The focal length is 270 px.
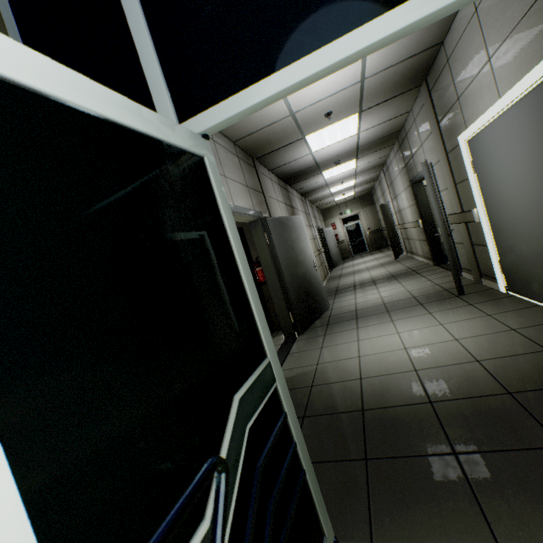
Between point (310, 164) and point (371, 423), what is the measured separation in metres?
5.91

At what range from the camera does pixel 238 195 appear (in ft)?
12.7

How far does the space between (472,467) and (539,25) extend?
121 inches

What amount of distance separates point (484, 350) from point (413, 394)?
895mm

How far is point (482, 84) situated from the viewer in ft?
9.41

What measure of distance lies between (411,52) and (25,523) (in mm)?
4737

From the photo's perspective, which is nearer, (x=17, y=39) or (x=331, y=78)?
(x=17, y=39)

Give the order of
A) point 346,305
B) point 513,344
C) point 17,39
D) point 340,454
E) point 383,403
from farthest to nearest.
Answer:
1. point 346,305
2. point 513,344
3. point 383,403
4. point 340,454
5. point 17,39

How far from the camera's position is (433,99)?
413 cm

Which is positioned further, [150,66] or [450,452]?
[450,452]

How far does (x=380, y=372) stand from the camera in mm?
2668

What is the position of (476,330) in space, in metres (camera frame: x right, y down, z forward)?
(2.18, 0.63, 2.89)

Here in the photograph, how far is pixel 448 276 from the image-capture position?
5.39 metres

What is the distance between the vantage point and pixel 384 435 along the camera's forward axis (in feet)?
6.07

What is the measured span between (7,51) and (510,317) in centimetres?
404

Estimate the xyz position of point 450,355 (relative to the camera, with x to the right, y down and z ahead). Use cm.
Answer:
(169, 80, 256)

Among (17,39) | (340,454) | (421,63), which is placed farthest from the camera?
(421,63)

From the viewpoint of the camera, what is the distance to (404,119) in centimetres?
556

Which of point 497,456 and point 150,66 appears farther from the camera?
point 497,456

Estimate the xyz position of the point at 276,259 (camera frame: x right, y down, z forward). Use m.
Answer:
(0.08, -0.20, 4.50)

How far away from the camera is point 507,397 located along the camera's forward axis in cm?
185

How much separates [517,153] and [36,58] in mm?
3602

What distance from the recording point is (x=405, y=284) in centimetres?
580
